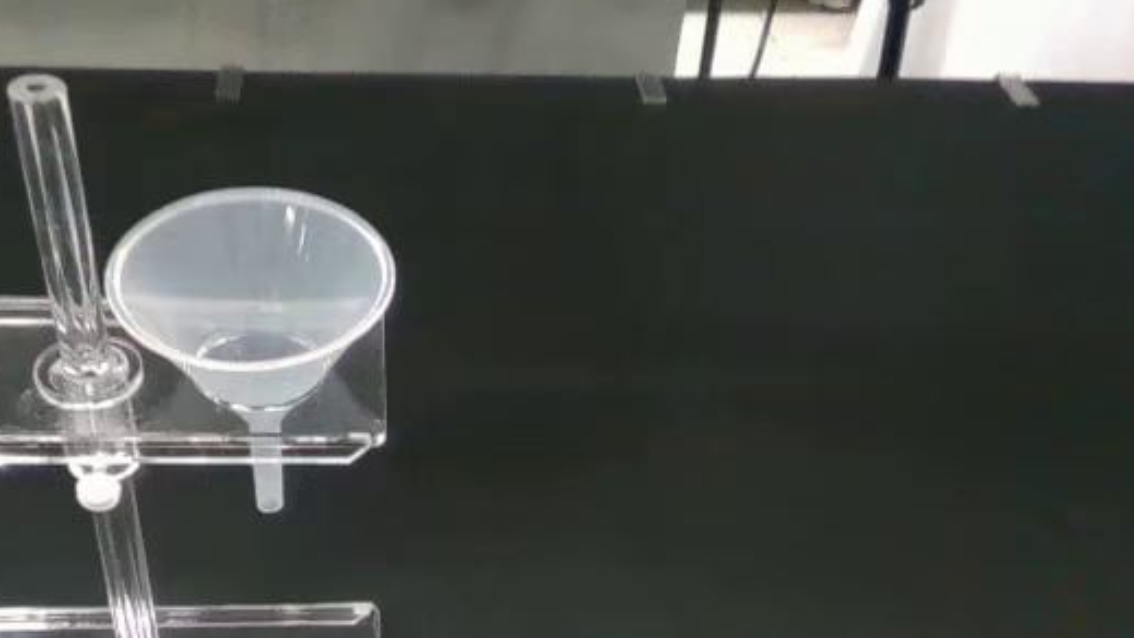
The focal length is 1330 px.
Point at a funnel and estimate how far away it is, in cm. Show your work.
Location: (250, 285)
Endpoints: (190, 380), (379, 238)
Span in pixels = sqrt((379 - 190)^2 + (380 - 238)^2) = 236 px
True span ≈ 7.6 cm
Distance from the camera = focal length * true span / span in pixels = 1330 * 7.6 / 236 = 42.8 cm
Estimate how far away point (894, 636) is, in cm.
62.0
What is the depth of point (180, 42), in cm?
133.7
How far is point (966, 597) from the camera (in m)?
0.641
